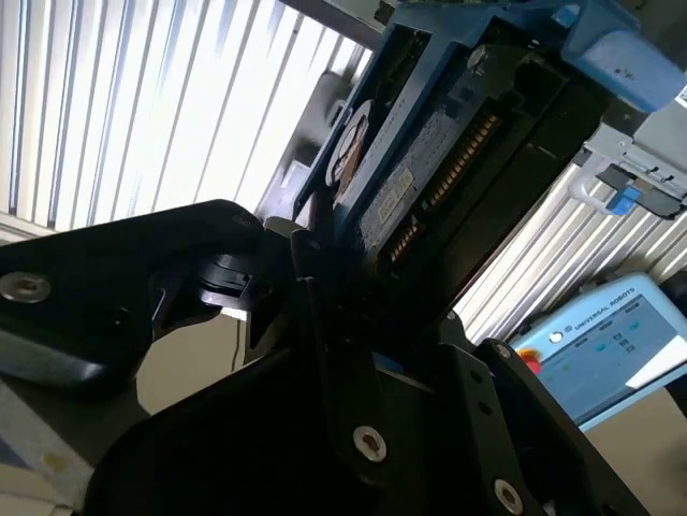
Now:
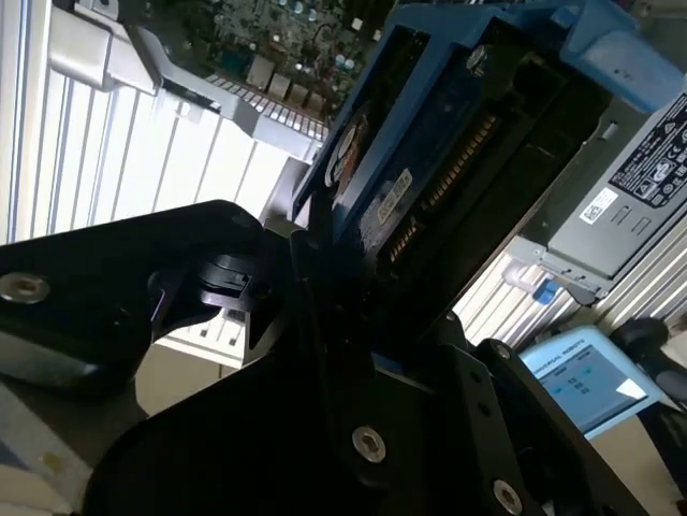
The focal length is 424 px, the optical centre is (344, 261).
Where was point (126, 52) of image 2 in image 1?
out of view
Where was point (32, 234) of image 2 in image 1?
[38, 167]
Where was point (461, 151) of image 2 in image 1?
on the gripper
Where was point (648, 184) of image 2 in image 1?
out of view
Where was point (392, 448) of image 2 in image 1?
on the gripper
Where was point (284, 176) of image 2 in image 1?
[316, 97]
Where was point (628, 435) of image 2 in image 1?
[642, 425]
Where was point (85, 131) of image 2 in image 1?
[97, 42]
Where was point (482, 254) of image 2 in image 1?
on the gripper
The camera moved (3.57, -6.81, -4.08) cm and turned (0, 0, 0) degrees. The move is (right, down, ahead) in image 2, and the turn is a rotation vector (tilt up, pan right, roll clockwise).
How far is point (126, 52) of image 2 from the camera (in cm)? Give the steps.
In image 1: out of view, so can't triangulate
Estimated depth ≈ 23.9 cm
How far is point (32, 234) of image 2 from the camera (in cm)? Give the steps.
In image 1: (38, 167)
Lens distortion: small
Without the rotation = (38, 167) rotated by (0, 0, 0) degrees = (38, 167)
Shift in y = 167 - 234 = -67 px
Pixels from centre = 167 - 261 = -94 px
Depth = (focal length * move down - pixels from centre * move ahead) / shift = (424 * (-6.81) - (-94) * (-4.08)) / (-67) = (-2887.44 - 383.52) / (-67) = -3270.96 / (-67) = 48.8 cm
